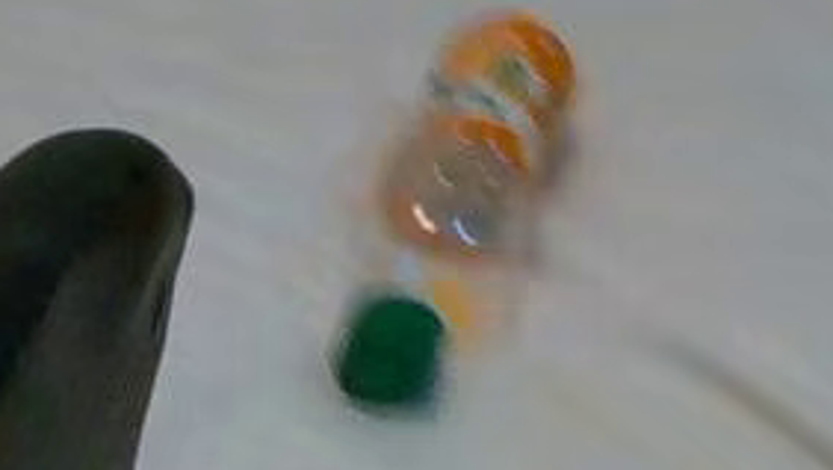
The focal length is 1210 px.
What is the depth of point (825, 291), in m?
0.396
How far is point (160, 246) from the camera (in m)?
0.098
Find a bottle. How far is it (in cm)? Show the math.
Position in the image: (444, 232)
Endpoints: (374, 190), (531, 232)
Size in the image = sqrt((531 - 374)^2 + (232 - 190)^2) = 163 px
True size: about 5.6 cm
Depth = focal length * true size / size in the image = 1210 * 5.6 / 163 = 41.6 cm
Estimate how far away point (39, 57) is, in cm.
54.2
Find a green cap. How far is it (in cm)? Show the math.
Position in the image: (385, 365)
Endpoints: (389, 297), (389, 406)
Size in the image = 406 - 297 = 109 px
True size: about 3.1 cm
Depth = focal length * true size / size in the image = 1210 * 3.1 / 109 = 34.4 cm
